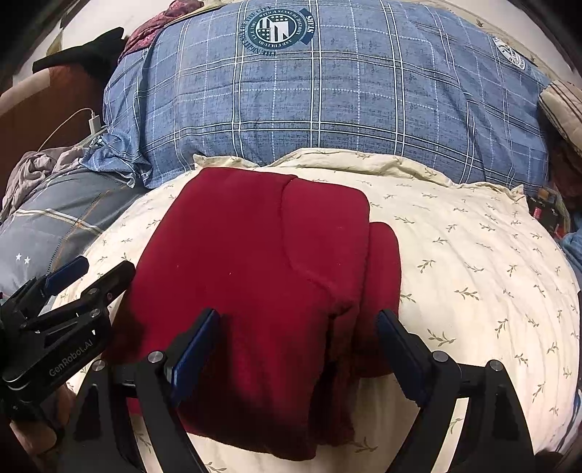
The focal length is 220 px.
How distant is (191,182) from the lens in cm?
22.2

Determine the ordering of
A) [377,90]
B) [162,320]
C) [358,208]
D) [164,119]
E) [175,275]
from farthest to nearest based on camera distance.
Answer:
[164,119], [377,90], [358,208], [175,275], [162,320]

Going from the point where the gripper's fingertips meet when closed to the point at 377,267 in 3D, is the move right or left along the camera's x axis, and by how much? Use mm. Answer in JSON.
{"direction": "right", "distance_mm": 55}

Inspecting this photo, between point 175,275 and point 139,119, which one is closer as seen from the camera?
point 175,275

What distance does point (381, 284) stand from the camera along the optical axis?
134 mm

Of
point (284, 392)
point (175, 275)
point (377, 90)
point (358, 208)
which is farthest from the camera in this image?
point (377, 90)

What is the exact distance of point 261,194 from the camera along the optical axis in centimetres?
19.2

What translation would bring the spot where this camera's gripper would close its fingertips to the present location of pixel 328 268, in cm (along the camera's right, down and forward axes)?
(1.9, -2.4, 0.1)

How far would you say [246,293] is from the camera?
4.84 inches

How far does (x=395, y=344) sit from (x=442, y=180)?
37.5 cm

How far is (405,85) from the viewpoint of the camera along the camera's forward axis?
0.28 metres

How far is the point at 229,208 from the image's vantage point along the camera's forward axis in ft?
0.59

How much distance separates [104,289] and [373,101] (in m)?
0.43

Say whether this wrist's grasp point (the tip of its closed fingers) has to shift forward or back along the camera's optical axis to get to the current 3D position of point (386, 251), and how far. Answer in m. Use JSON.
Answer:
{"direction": "forward", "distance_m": 0.027}

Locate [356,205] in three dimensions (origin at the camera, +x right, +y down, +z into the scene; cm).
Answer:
(5.2, -3.5, 18.0)

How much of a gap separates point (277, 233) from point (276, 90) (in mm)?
319

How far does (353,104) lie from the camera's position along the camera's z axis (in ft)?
1.04

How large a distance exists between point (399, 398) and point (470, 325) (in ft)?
0.28

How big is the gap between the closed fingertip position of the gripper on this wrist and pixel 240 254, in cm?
5.1

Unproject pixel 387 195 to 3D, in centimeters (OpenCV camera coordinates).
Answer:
(13.2, -7.3, 29.2)

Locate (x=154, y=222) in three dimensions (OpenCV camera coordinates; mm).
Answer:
(-199, -35, 271)

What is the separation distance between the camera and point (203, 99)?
343 millimetres

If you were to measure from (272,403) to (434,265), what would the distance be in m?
0.19

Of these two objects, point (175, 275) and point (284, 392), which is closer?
point (284, 392)

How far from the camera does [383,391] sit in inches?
4.60

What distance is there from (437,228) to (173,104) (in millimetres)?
525

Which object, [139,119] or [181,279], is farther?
[139,119]
